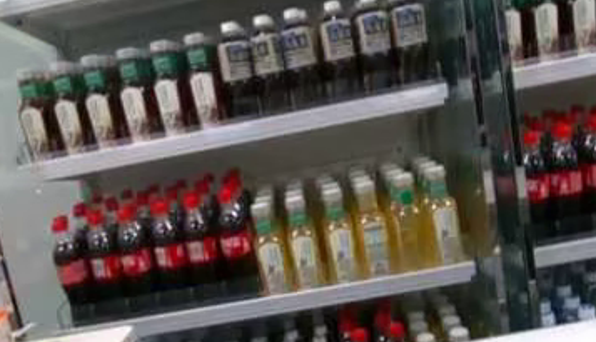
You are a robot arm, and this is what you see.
How much more distant from the viewpoint is the spot at (318, 5) than the spot at (27, 12) (cm)? Roughly is fine. Say it as you would aloud.
twenty-one centimetres
How far apart, point to point, are the spot at (27, 12) and the spot at (311, 276) (cm)? Roughly is fine. Say it as you would aloud.
seventy-seven centimetres
Estimate depth: the spot at (79, 262). [cm] Roughly is fine. Say it as you would aloud.
one hundred thirteen centimetres
Let me know the depth of the spot at (311, 276). [cm] Roughly is fine. Say it as you would aloud.
one hundred twelve centimetres
Check whether the distance from the camera to the spot at (413, 257) exceeds 200 centimetres. True or false?
false
Is the gap between the camera and the spot at (468, 337) smaller than 80 centimetres? True or false?
false
How far off is the spot at (194, 84) from whoever took this picture (cm)? Roughly is fine. Say it as you would aloud.
one hundred eleven centimetres
How far would I have to move to get from the spot at (79, 262) to the spot at (468, 337) in a straight line (cm)? Roughly is fine. Say it as you would aloud.
eighty-six centimetres
